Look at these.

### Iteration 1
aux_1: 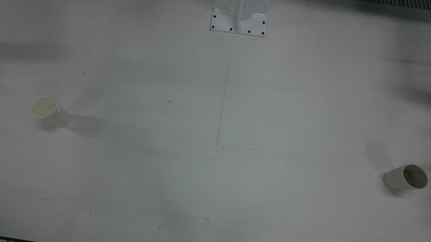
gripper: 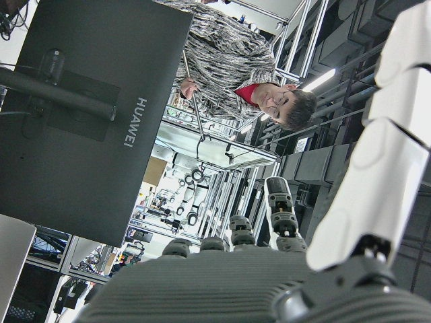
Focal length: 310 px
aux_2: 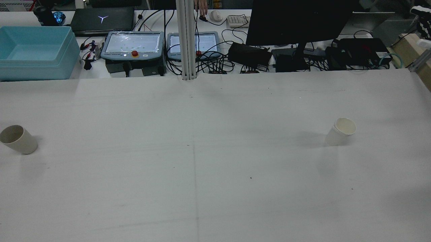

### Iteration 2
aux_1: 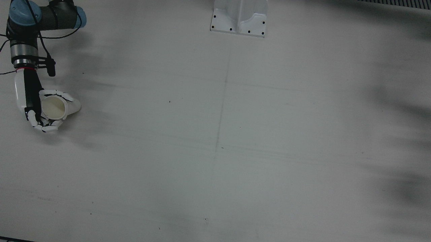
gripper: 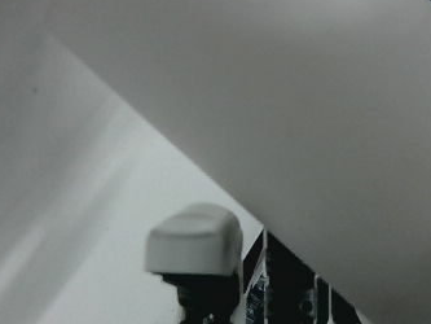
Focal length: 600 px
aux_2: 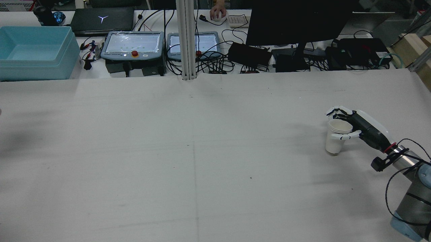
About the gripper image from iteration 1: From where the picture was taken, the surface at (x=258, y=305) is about 9 cm away.
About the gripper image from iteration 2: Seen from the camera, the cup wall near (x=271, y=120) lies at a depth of 11 cm.
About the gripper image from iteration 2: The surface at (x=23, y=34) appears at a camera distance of 17 cm.
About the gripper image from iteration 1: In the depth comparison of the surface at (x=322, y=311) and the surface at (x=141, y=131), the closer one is the surface at (x=322, y=311).
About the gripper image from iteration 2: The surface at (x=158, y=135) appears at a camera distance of 27 cm.
